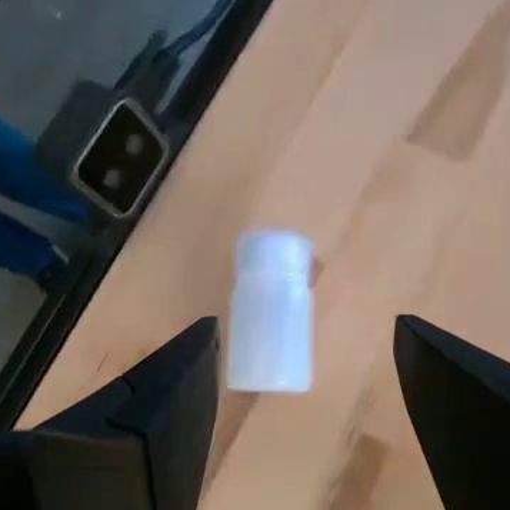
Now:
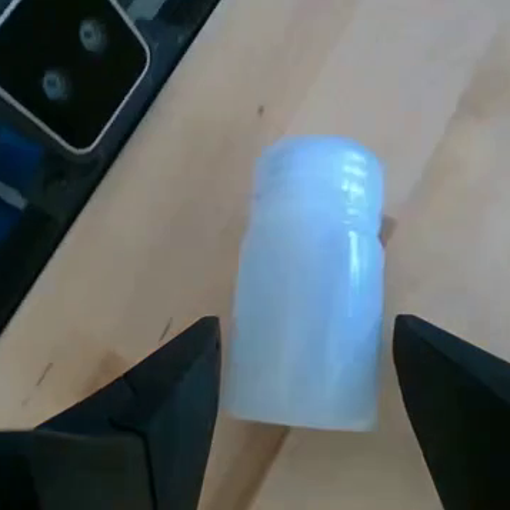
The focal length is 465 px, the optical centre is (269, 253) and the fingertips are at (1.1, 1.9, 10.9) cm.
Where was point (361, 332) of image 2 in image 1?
[300, 337]
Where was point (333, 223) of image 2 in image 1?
[282, 281]
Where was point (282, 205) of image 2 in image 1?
[253, 271]
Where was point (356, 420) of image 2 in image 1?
[299, 385]
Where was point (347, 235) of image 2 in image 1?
[290, 287]
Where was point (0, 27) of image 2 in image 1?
[87, 153]
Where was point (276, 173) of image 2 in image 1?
[250, 252]
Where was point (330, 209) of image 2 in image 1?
[281, 273]
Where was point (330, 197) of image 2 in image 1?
[280, 267]
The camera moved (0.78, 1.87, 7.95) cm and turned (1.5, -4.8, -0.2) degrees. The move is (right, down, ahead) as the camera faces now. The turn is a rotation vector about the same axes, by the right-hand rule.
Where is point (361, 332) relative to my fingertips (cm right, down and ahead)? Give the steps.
Match in image 1: (300, 337)
Lens distortion: small
With the camera's turn undone = (300, 337) rotated by (-1.5, 4.8, 0.2) degrees = (339, 351)
Disparity in x = 339 − 361 = -22 px
Pixels from centre = 339 − 269 = 70 px
Depth = (focal length × move right − pixels from centre × move ahead) ÷ disparity = (465 × 0.78 − 70 × 7.95) ÷ (-22) = (362.7 − 556.5) ÷ (-22) = -193.8 ÷ (-22) = 8.8 cm
Right of the camera = (x − centre x) × depth ÷ focal length = (361 − 269) × 8.8 ÷ 465 = 1.7 cm
Down from the camera = (y − centre y) × depth ÷ focal length = (332 − 253) × 8.8 ÷ 465 = 1.5 cm
From the fingertips = (right, down, depth) − fingertips = (1.7, 1.5, 8.8) − (1.1, 1.9, 10.9) = (0.6, -0.4, -2.1) cm
Between the fingers? maybe
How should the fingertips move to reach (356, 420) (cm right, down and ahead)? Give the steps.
Match in image 1: (299, 385)
Lens distortion: small, but the point shifts too little to triangulate reliably
Depth by eye ≈ 9.5 cm
Right of the camera = (x − centre x) × depth ÷ focal length = (356 − 269) × 9.5 ÷ 465 = 1.8 cm
Down from the camera = (y − centre y) × depth ÷ focal length = (420 − 253) × 9.5 ÷ 465 = 3.4 cm
From the fingertips = (right, down, depth) − fingertips = (1.8, 3.4, 9.5) − (1.1, 1.9, 10.9) = (0.7, 1.5, -1.4) cm
Between the fingers? maybe
